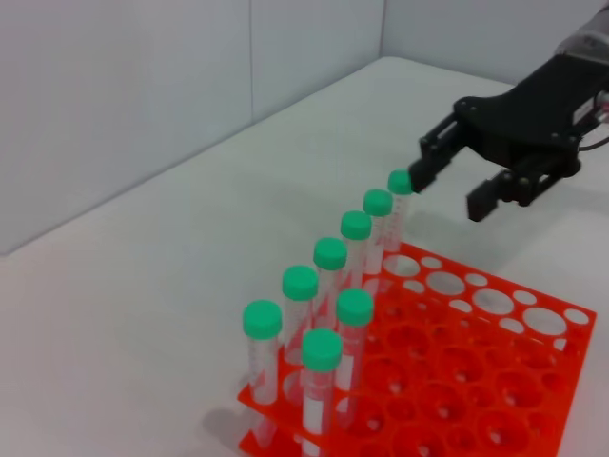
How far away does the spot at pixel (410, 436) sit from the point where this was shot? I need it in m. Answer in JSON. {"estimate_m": 0.345}
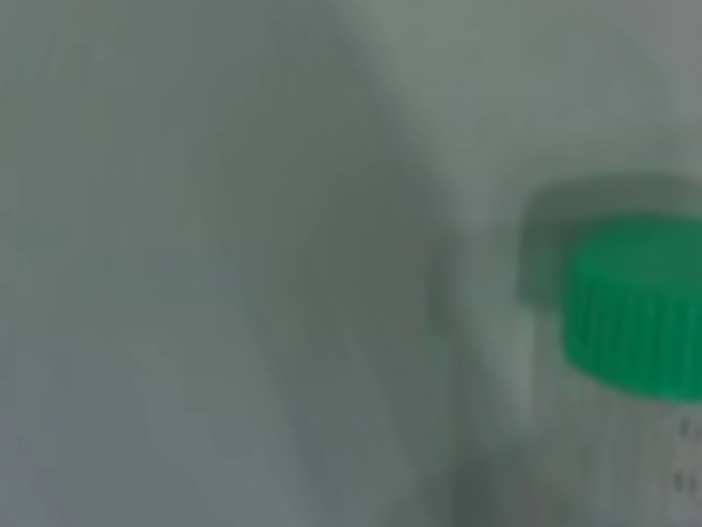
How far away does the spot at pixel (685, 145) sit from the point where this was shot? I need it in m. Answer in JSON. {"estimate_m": 0.159}
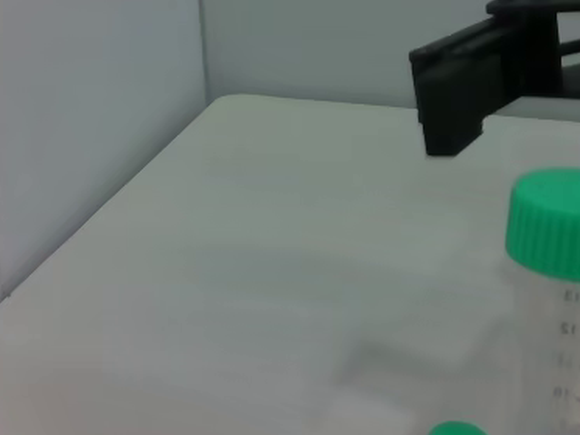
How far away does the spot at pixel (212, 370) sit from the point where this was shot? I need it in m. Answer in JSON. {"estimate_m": 0.534}
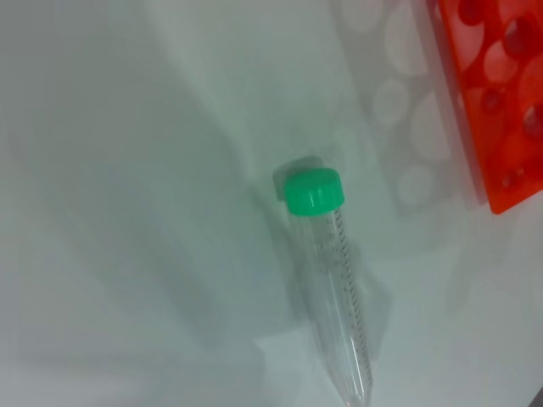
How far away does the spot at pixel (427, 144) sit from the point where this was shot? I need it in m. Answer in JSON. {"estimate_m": 0.214}
